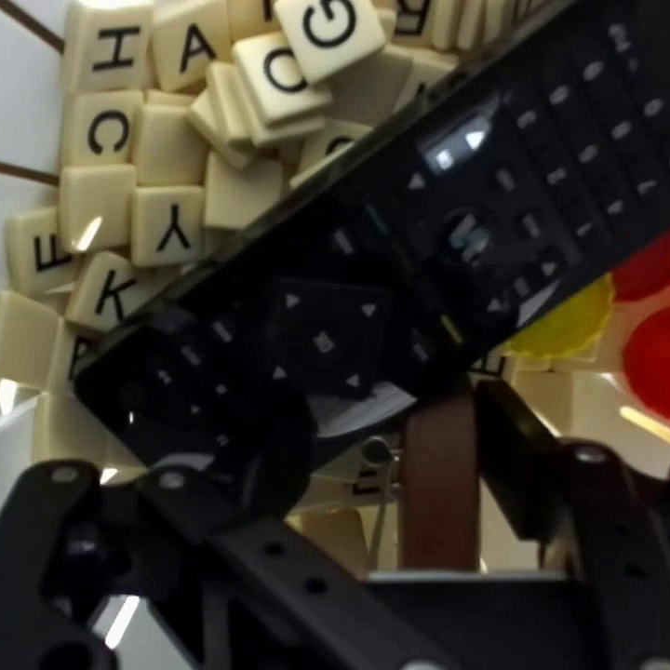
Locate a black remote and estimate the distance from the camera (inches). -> [434, 223], 5.5 inches
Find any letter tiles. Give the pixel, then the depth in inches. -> [169, 134], 6.2 inches
